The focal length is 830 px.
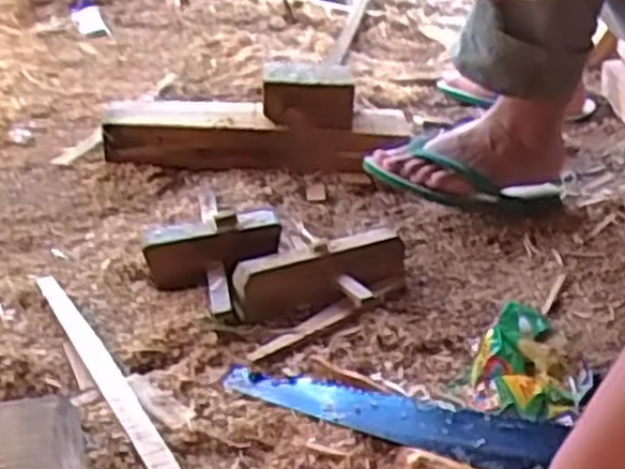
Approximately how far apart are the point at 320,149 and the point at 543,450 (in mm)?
535

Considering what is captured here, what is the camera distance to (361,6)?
177.4cm

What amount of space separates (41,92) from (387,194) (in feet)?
1.998

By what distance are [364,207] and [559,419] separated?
400 mm

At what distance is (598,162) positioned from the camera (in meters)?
1.162

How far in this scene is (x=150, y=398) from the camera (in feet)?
2.423

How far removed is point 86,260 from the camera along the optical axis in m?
0.925

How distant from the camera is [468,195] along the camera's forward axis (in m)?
1.011

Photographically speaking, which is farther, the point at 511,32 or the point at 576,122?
the point at 576,122

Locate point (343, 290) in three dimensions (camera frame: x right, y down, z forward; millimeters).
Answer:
(32, 58, 862)

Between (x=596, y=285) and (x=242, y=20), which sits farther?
(x=242, y=20)

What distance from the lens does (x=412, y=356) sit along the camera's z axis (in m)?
0.798

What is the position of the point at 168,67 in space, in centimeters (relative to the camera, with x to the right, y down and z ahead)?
(-25.0, -28.9, 144.5)

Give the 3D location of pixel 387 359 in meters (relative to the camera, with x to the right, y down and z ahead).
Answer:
(0.072, 0.119, 0.791)

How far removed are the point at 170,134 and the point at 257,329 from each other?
15.26 inches

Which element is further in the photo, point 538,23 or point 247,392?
point 538,23

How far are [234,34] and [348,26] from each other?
23.1 centimetres

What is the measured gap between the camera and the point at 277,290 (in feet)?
2.804

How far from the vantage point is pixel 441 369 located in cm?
78.8

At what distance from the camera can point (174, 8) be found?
5.673 ft

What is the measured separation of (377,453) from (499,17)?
47.5 centimetres

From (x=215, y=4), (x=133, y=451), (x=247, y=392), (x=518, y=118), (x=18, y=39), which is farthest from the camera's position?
(x=215, y=4)

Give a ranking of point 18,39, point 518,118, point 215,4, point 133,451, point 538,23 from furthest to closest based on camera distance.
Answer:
point 215,4 > point 18,39 > point 518,118 > point 538,23 > point 133,451
